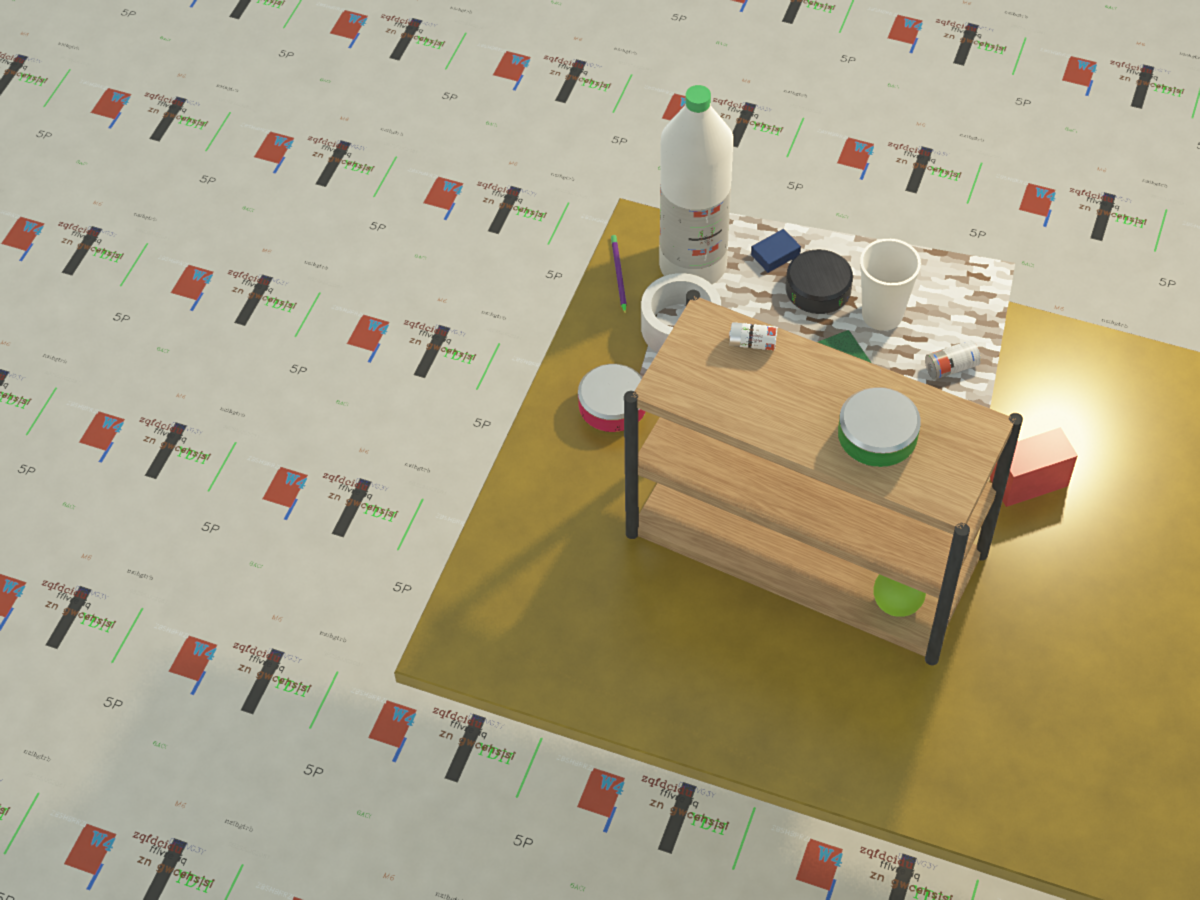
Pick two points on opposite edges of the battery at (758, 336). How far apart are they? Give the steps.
Real size: about 5.0 cm
Edge pixels: (730, 333), (776, 338)
Size in pixels = sqrt((776 - 730)^2 + (338 - 333)^2) = 46 px
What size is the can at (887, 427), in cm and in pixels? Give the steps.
Real size: about 8.5 cm
Edge pixels: (838, 427), (919, 427)
Size in pixels = 919 - 838 = 81 px
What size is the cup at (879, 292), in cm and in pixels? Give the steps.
Real size: about 11.2 cm
Edge pixels: (869, 325), (897, 240)
Size in pixels = sqrt((897 - 869)^2 + (325 - 240)^2) = 89 px
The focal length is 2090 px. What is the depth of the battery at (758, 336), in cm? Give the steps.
Distance from the camera = focal length * real size / size in pixels = 2090 * 5.0 / 46 = 227.2 cm
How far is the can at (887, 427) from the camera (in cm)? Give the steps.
Distance from the camera = focal length * real size / size in pixels = 2090 * 8.5 / 81 = 219.3 cm
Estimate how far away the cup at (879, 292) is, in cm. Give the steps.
Distance from the camera = focal length * real size / size in pixels = 2090 * 11.2 / 89 = 263.0 cm
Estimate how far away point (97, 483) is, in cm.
365.4
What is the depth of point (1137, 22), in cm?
425.0
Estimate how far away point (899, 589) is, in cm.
236.0
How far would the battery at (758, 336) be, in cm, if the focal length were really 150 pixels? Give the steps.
Distance from the camera = focal length * real size / size in pixels = 150 * 5.0 / 46 = 16.3 cm
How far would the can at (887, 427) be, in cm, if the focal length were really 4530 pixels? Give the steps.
Distance from the camera = focal length * real size / size in pixels = 4530 * 8.5 / 81 = 475.4 cm
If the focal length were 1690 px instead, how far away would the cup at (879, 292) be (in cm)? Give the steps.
Distance from the camera = focal length * real size / size in pixels = 1690 * 11.2 / 89 = 212.7 cm
